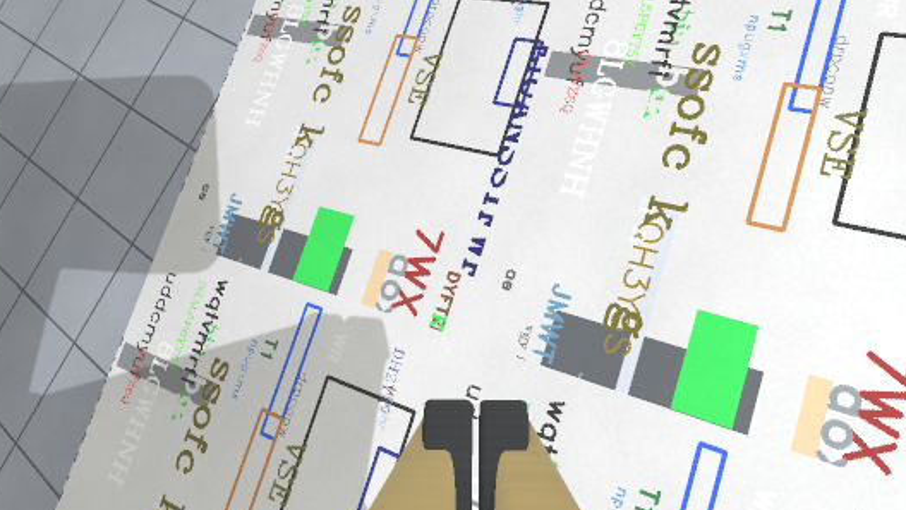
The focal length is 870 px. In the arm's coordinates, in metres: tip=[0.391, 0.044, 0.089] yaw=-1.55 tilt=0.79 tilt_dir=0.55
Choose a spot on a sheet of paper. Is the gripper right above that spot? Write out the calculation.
Sheet of paper: pixel (589, 256)
Going straight down, the gripper lands at: (607, 443)
Gap right in the image ≈ -0.002 m
Gap up in the image ≈ 0.034 m
Image right, in the arm's axes = (cos(yaw), sin(yaw)) = (cos(-1.55), sin(-1.55)) = (0.021, -1.000)
Image up, in the arm's axes = (-sin(yaw), cos(yaw)) = (1.000, 0.021)
Move = gap right × image right + gap up × image up = -0.002 × (0.021, -1.000) + 0.034 × (1.000, 0.021) = (0.034, 0.003) m
Target = tip + move = (0.391, 0.044) + (0.034, 0.003) = (0.425, 0.047) m
Length of the move = √(0.034² + 0.003²) = 0.034 m
Lined up (within 0.02 m)? 0.034 ≥ 0.02, so no
